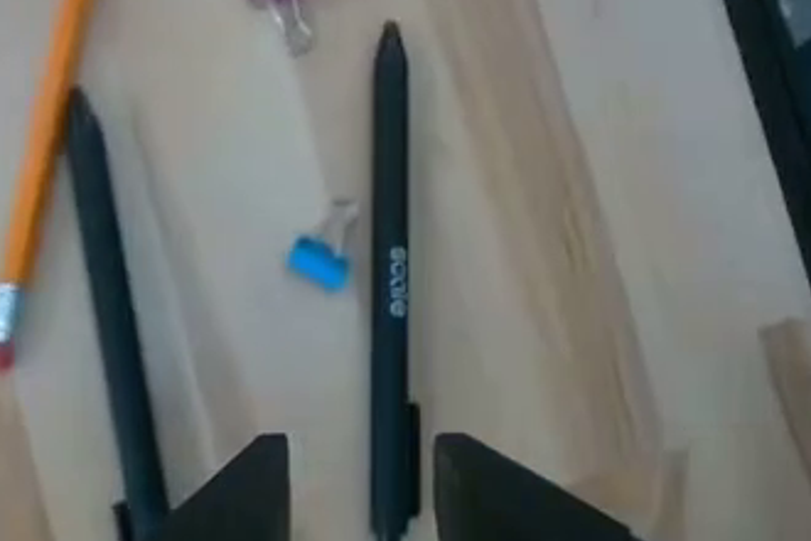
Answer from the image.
Scanning the image left to right, which of the binder clip at [315, 259] or the orange pencil at [47, 129] would the arm reach last?
Answer: the binder clip
To slide the binder clip at [315, 259] until it touches the orange pencil at [47, 129], which way, left or right, must the binder clip at [315, 259] be pushed as seen in the image?
Answer: left
